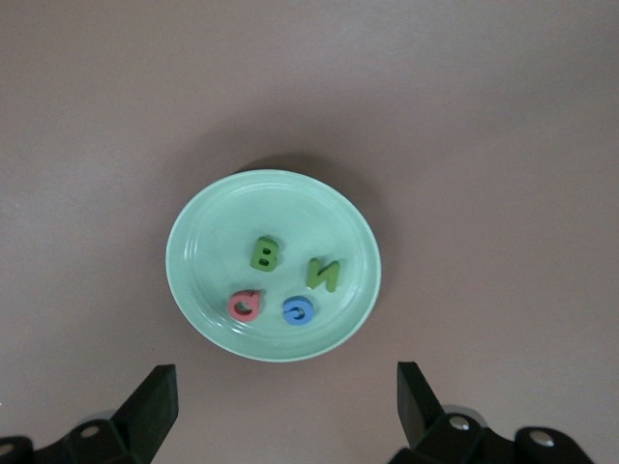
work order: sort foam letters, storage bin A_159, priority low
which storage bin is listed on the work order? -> bin A_159
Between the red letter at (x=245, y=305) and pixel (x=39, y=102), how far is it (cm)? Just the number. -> 26
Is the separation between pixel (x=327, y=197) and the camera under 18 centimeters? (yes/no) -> No
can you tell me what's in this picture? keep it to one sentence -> a round plate with a few small colourful letter shapes on it sits on a plain surface, with two black gripper fingers at the bottom of the view.
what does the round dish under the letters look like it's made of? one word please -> plastic
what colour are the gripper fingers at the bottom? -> they're black
